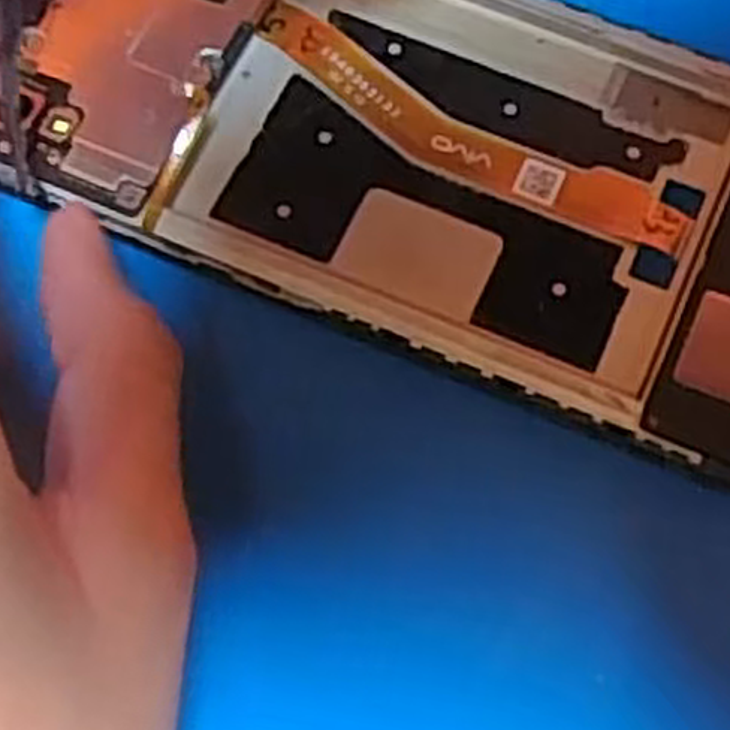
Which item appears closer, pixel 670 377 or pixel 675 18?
pixel 670 377

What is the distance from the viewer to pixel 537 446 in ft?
0.593

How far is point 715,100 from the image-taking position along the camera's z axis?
0.201m

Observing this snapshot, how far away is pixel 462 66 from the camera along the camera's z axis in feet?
0.671

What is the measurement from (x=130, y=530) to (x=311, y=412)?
42 millimetres

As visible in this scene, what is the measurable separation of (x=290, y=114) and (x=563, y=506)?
8.0 cm

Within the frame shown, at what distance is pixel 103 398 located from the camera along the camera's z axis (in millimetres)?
160

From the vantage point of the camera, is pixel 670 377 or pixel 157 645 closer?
pixel 157 645

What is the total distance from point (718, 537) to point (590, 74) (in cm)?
8.2

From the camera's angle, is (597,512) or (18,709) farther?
(597,512)

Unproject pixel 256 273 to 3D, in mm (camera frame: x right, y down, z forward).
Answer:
(-17, -14, 187)

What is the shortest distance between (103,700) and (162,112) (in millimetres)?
99

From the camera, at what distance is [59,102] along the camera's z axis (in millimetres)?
198

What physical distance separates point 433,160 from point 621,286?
3.8cm

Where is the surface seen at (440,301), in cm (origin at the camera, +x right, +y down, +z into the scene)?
(1.2, -1.0, 18.7)

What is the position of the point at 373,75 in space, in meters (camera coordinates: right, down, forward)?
(0.002, -0.049, 0.203)

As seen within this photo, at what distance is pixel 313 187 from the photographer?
0.645ft

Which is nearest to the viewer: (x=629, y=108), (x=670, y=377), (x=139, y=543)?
(x=139, y=543)

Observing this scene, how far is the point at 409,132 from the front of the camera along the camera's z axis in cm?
20.0

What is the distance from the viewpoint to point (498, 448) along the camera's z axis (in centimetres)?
18.1

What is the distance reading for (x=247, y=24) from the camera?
0.670ft

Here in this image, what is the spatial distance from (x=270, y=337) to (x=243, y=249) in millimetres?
15

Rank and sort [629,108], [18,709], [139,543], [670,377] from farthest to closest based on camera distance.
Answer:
[629,108] > [670,377] > [139,543] > [18,709]
